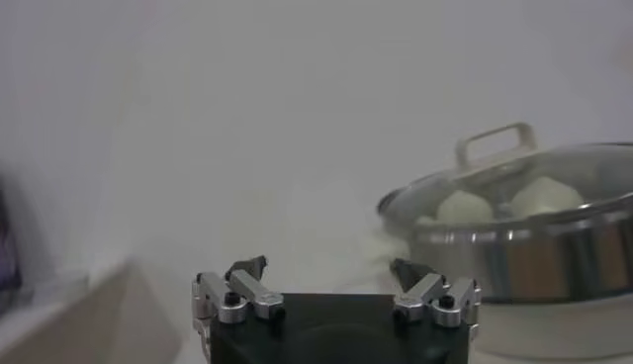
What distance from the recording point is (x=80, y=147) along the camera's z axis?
1.782 ft

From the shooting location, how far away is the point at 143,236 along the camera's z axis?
54.8cm

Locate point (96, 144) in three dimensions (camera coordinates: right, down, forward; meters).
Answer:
(-0.373, -0.065, 0.542)

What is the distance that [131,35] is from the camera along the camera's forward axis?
1.734 feet

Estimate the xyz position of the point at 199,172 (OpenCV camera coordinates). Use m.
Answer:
(-0.197, -0.018, 0.539)

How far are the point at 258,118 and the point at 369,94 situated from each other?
7.21 inches

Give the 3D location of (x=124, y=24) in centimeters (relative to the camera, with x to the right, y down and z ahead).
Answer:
(-31.8, -26.0, 52.8)

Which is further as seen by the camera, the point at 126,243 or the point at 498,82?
the point at 126,243

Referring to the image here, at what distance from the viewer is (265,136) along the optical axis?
1.746ft

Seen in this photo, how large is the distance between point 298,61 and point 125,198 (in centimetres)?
36.8

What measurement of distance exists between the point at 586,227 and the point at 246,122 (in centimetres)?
45.0

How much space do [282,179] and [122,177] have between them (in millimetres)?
272

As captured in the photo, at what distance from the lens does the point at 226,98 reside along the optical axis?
530 mm

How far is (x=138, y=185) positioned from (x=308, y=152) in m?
0.290

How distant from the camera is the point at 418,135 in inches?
20.54

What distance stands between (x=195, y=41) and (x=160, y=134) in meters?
0.162

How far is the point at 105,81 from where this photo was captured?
1.754ft

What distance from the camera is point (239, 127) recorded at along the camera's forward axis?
532 mm

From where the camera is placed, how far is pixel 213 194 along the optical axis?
540 millimetres
